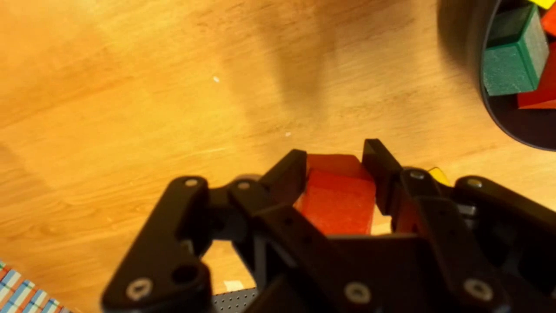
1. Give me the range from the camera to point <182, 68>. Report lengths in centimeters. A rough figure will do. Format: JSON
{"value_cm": 24}
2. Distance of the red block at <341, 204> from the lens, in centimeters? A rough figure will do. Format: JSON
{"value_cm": 14}
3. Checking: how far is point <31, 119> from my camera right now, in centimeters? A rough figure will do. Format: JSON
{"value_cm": 27}
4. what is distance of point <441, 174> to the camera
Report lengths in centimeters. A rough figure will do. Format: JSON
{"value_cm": 28}
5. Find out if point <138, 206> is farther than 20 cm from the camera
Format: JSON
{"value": true}
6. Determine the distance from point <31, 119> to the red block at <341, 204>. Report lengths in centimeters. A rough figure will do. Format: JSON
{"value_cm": 27}
